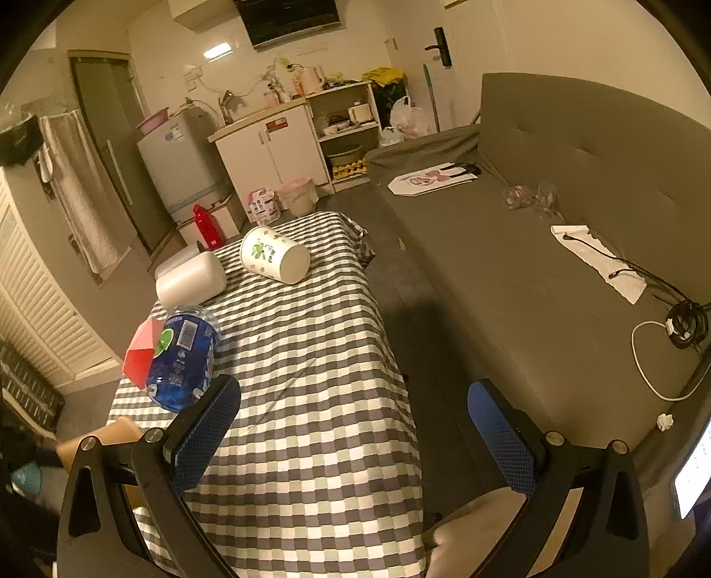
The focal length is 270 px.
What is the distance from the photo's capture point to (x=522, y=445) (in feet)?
0.20

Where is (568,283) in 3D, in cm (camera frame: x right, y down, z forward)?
(46.3, -3.1, 46.6)

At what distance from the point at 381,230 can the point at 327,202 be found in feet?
2.15

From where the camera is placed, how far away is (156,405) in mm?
248

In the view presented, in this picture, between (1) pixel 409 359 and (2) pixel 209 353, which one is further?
(1) pixel 409 359

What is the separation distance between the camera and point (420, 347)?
0.88 meters

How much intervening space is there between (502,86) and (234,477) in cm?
123.8

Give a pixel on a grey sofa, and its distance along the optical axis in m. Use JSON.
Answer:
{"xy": [555, 266], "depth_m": 0.512}

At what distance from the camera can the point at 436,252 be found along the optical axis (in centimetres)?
65.9

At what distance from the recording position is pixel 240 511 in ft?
0.49

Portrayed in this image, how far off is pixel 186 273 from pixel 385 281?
88.6cm

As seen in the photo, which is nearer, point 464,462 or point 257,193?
point 464,462

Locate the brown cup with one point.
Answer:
(111, 437)

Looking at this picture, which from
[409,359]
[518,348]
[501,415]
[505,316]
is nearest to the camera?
[501,415]

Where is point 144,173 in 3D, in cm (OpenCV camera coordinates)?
(-157.4, -92.9, 143.3)

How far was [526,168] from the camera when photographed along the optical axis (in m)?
0.73

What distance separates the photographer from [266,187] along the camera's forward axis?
1860mm

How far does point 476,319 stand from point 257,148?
1861 mm

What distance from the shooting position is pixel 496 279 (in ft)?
1.77
